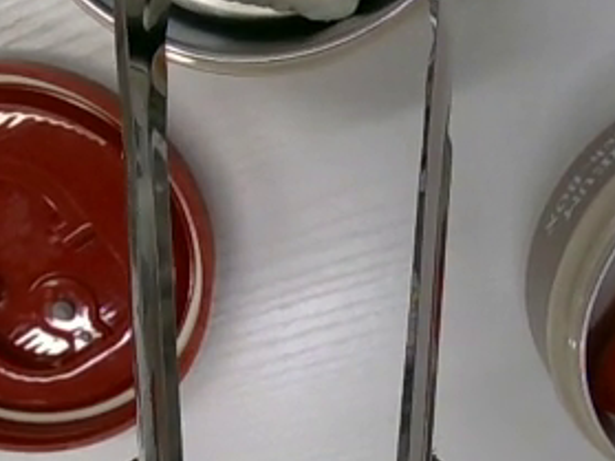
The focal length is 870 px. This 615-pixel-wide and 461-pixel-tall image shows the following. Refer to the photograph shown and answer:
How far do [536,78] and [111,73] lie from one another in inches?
4.66

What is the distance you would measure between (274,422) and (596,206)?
12.4 centimetres

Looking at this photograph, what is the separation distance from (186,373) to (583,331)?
0.387 ft

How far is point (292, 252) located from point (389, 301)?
0.111ft

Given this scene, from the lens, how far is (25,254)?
25.8cm

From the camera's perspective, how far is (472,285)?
0.267m

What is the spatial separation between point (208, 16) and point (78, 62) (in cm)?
5.1

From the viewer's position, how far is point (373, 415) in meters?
0.279

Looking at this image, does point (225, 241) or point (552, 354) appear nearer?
point (552, 354)

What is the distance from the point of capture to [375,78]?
249 mm

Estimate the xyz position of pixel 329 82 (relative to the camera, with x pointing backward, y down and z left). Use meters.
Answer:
(-0.249, -0.040, -0.006)

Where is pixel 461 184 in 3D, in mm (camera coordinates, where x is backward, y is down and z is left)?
(-257, -13, -45)

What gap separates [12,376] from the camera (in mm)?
266

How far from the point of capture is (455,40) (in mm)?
245

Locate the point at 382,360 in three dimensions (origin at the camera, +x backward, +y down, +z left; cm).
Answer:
(-27.3, 4.2, -2.4)

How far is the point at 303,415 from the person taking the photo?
0.917 feet

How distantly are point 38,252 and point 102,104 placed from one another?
0.165ft

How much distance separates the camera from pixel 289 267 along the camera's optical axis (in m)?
0.264

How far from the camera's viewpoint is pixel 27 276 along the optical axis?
0.260 meters
